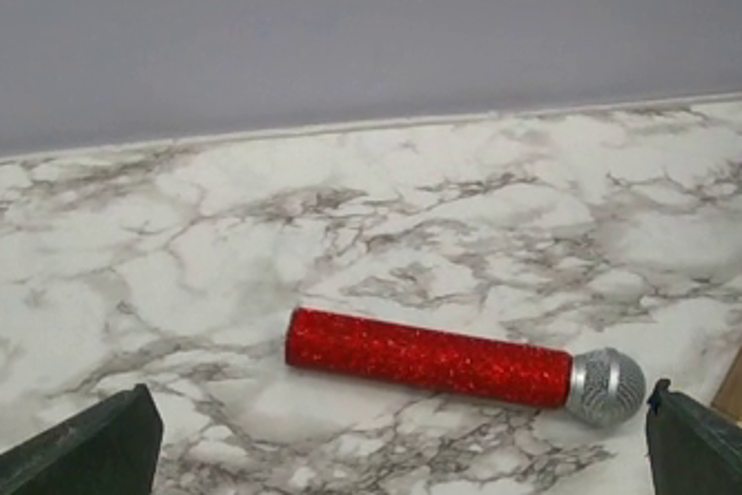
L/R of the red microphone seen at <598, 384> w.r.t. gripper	right
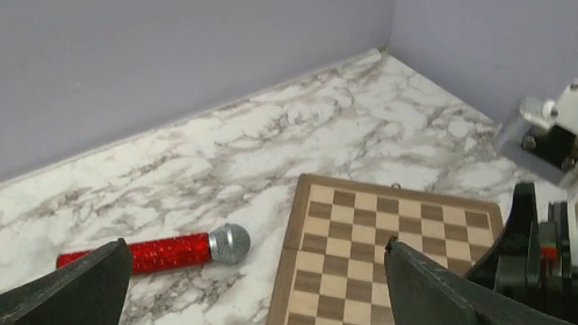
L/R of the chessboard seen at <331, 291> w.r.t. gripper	right
